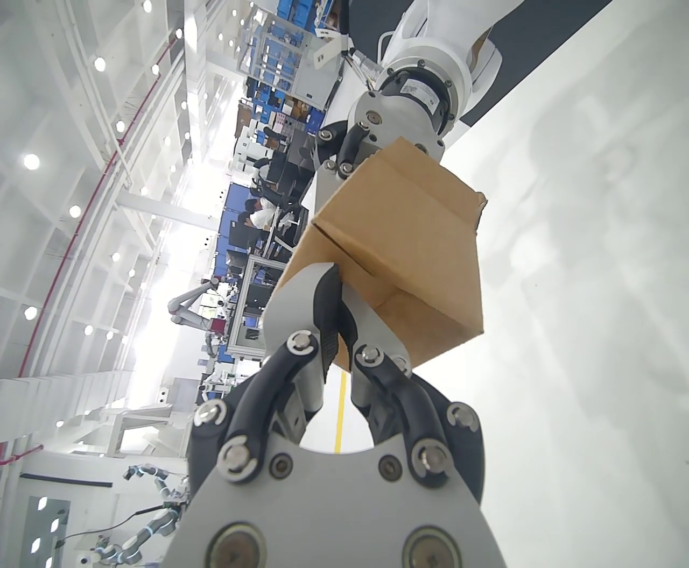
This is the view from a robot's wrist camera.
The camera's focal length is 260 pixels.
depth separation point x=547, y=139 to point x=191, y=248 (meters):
7.44
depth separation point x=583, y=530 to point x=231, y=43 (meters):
7.01
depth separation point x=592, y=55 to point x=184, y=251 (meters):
7.47
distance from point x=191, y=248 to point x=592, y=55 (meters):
8.91
